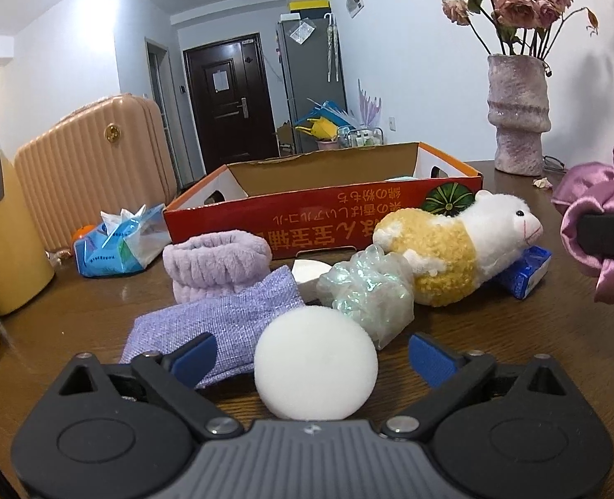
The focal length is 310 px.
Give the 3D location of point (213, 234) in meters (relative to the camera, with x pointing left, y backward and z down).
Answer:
(0.084, -0.270, -0.013)

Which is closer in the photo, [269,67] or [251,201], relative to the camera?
[251,201]

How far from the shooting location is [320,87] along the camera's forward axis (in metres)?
2.679

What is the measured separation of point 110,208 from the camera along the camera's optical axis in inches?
17.36

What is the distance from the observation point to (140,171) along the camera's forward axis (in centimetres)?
43.0

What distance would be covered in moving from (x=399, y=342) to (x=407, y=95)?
1584mm

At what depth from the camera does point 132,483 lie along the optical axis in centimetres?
3.6

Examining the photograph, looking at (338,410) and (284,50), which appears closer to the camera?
(338,410)

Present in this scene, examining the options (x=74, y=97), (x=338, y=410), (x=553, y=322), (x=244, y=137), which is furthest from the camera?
(x=244, y=137)

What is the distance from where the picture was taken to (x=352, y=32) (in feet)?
6.534

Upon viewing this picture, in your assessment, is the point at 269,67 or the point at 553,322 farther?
the point at 269,67

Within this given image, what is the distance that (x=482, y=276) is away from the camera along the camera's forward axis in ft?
0.615

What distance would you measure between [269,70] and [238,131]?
1043 mm

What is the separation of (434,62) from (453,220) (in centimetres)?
123.4

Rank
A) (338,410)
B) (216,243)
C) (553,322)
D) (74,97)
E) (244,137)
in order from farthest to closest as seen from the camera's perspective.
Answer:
(244,137)
(74,97)
(216,243)
(553,322)
(338,410)

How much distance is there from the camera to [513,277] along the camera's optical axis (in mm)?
198

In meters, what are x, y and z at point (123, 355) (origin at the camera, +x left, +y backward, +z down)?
(0.126, -0.177, 0.072)

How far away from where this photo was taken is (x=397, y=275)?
180 millimetres

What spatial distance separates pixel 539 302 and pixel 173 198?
1.884 ft

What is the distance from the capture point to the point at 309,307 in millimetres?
151

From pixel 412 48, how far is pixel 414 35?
75mm

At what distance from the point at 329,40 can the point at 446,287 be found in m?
3.019

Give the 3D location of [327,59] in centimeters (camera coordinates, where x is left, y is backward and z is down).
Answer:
(-18.0, -254.8, -181.1)
